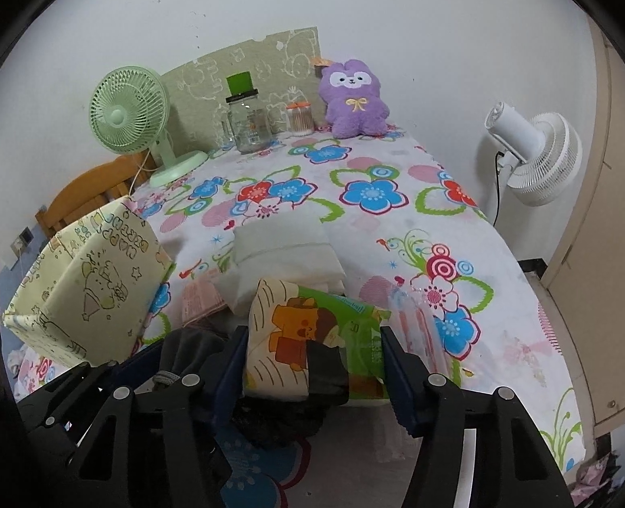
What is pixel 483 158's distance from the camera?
61.0cm

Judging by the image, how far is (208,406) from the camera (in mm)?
63

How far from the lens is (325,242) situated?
0.532 feet

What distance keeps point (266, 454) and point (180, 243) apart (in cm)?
26.3

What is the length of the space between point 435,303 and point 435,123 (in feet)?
2.051

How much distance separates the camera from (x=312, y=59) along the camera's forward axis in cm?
47.9

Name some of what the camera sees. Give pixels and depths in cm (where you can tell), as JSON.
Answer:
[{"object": "printed tissue pack", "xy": [312, 339], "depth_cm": 9.7}, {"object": "purple plush toy", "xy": [356, 100], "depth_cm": 44.1}, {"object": "green fan", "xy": [130, 112], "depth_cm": 34.7}, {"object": "glass jar", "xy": [249, 120]}]

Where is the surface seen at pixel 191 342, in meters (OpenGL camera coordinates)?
(-0.074, -0.053, -0.132)

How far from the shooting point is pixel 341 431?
11.4 cm

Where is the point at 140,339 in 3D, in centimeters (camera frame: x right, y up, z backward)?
(-16.4, -7.8, -18.4)

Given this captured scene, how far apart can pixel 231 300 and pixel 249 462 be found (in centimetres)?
10.2

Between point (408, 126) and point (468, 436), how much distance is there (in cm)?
69.4

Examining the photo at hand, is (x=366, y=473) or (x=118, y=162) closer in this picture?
(x=366, y=473)

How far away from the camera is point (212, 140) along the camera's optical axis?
624mm

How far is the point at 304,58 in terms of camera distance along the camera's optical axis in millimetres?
479

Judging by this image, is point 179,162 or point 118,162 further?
point 118,162

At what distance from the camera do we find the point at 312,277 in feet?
0.460

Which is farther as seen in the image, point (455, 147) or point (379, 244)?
point (455, 147)
